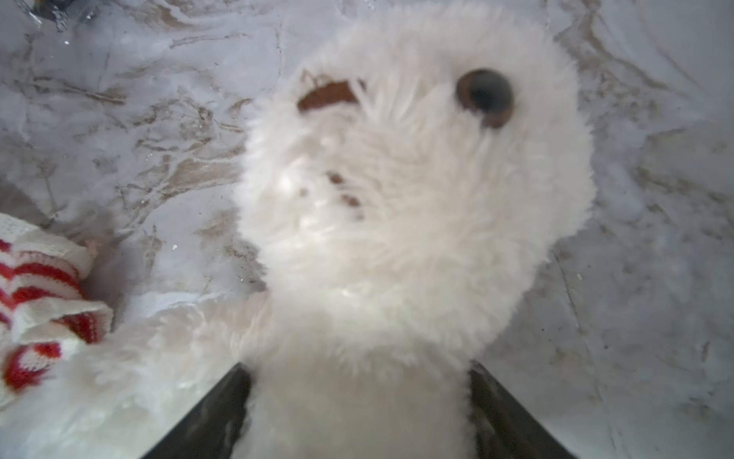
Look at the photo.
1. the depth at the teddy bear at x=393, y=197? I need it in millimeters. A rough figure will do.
71
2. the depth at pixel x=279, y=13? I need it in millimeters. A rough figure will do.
162
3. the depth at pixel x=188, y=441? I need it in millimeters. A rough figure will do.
62
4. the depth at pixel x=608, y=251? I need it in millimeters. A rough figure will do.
139
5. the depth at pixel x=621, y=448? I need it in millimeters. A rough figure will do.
135
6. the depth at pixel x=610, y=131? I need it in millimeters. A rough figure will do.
142
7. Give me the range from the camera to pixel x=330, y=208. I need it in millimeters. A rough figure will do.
72
